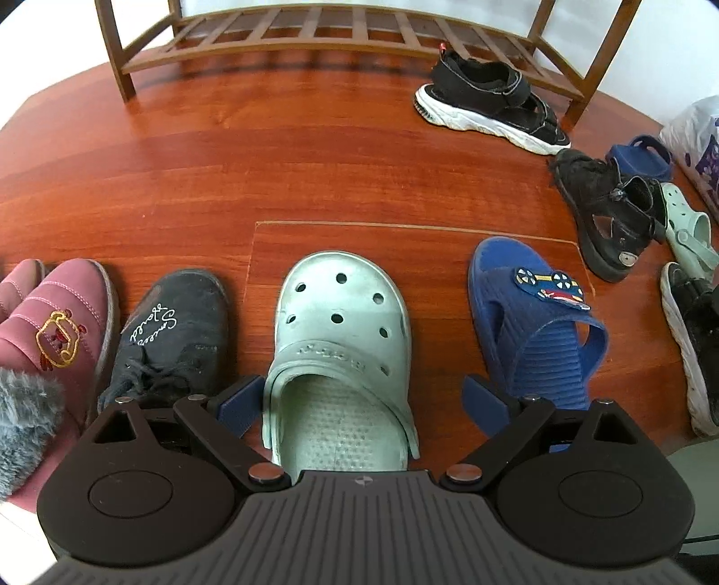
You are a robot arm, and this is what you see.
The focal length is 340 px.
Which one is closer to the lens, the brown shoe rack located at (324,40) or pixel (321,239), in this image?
Pixel (321,239) is the nearer one.
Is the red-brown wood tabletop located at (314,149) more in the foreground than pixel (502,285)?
No.
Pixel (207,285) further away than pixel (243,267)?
No.
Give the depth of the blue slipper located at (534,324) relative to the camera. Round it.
About 0.18 m from the camera.
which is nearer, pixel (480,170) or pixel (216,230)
Pixel (216,230) is the nearer one.
